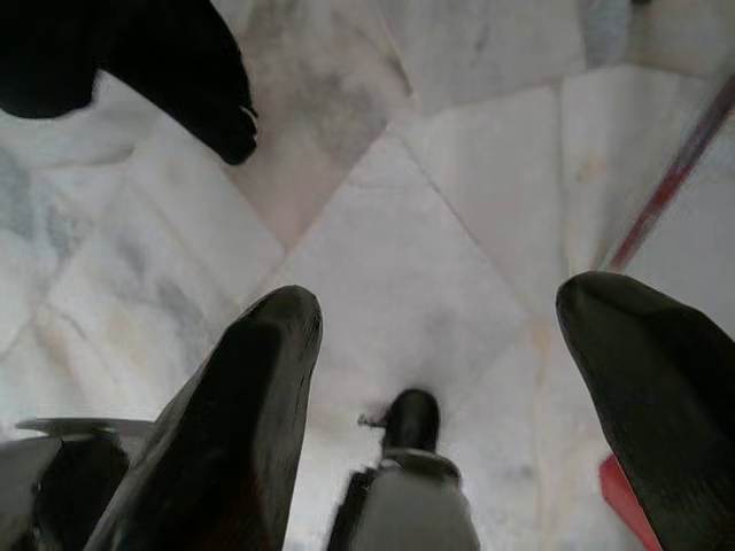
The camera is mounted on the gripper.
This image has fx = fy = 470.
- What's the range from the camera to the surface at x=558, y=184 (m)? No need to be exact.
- 0.63 m
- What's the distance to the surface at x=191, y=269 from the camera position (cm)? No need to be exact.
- 70 cm
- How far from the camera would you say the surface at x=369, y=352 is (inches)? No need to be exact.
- 25 in
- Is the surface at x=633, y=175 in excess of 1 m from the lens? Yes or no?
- No
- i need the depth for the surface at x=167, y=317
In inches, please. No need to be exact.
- 27 in
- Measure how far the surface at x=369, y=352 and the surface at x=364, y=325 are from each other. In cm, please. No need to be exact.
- 4 cm
